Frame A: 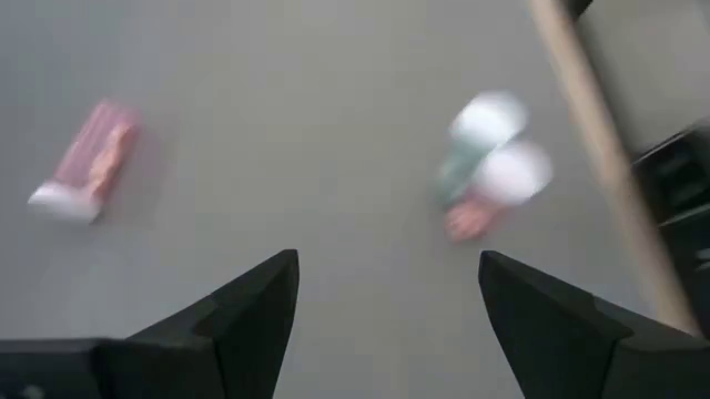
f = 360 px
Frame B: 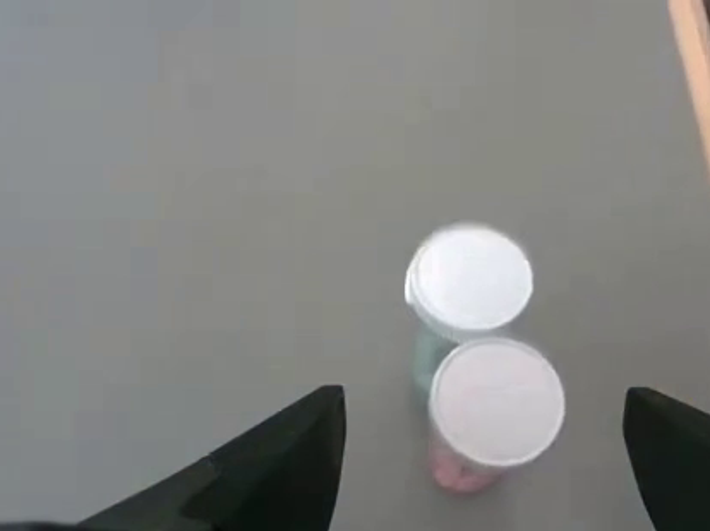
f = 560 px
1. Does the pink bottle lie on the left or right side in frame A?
left
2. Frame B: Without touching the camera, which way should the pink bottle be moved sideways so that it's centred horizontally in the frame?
left
